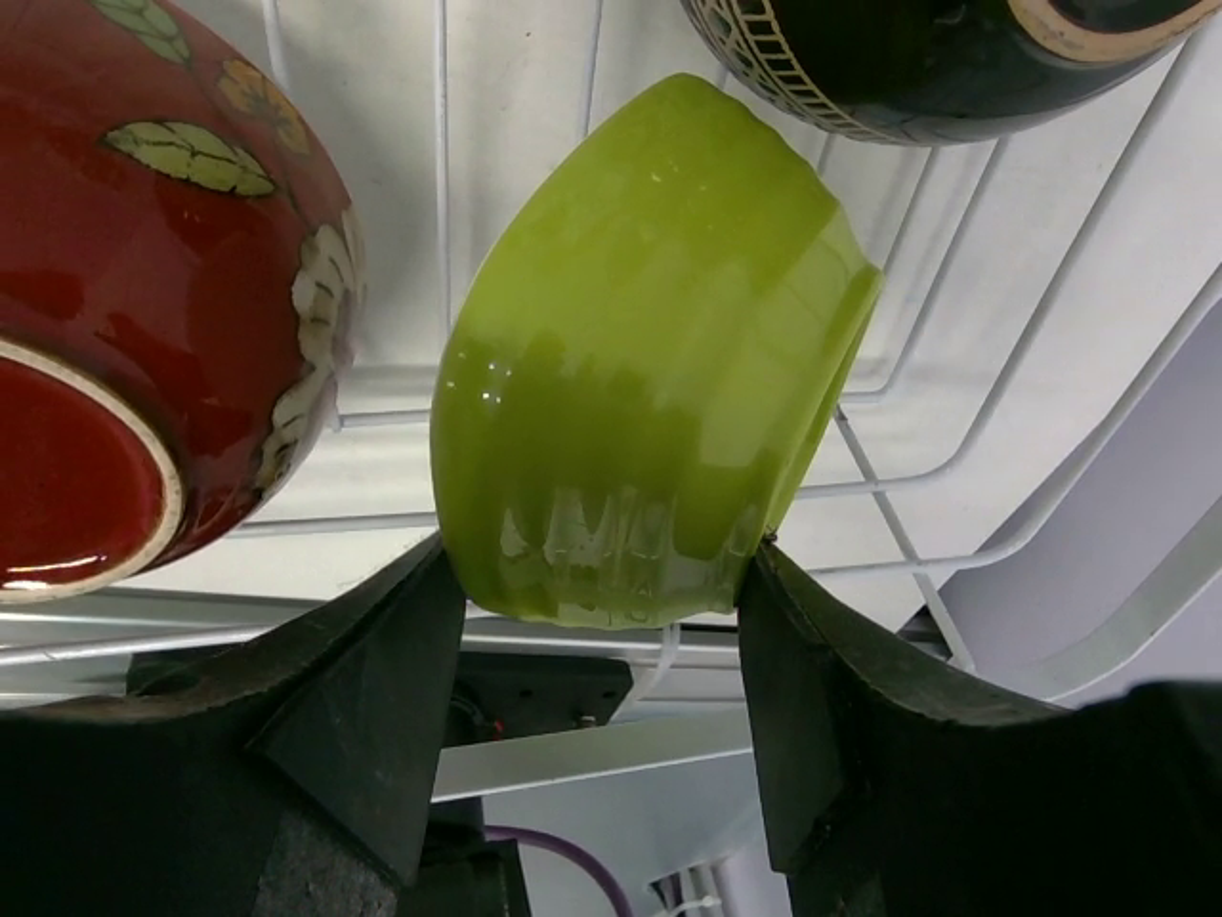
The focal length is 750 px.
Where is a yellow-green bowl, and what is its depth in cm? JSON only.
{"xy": [663, 319], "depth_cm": 10.8}
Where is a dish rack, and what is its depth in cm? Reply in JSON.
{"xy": [875, 488], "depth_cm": 29.8}
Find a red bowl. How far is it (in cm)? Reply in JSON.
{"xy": [184, 262], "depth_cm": 11.2}
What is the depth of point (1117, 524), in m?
0.335
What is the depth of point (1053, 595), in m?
0.364
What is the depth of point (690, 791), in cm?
47.3
